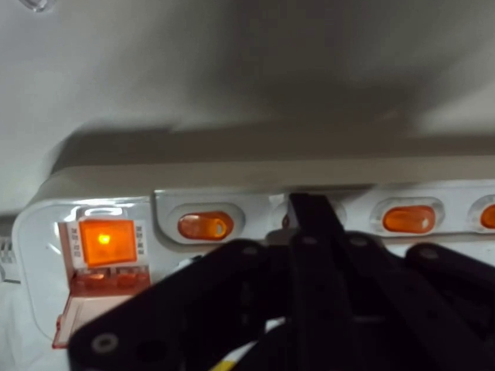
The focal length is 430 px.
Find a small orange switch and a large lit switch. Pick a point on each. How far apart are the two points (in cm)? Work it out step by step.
Small orange switch: pixel (206, 226), depth ~ 16.6 cm
Large lit switch: pixel (108, 242), depth ~ 16.6 cm
Gap in the image plane ~ 3.8 cm
Depth gap = 16.6 - 16.6 = 0.0 cm
Distance = sqrt(gap in the image plane**2 + depth gap**2) = sqrt(3.8**2 + 0.0**2) = 3.8 cm
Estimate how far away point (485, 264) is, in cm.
11.7
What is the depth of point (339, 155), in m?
0.204
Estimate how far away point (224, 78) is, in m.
0.185
